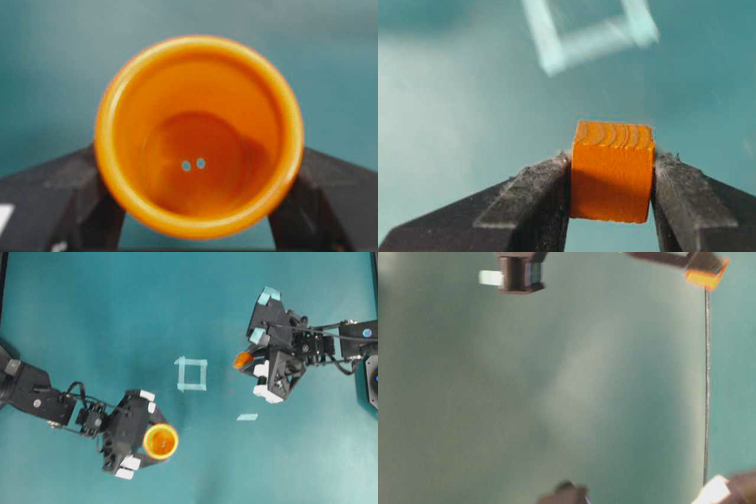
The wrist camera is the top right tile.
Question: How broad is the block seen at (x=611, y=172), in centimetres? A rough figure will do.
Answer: 2cm

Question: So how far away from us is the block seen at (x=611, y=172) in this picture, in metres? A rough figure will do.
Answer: 0.13m

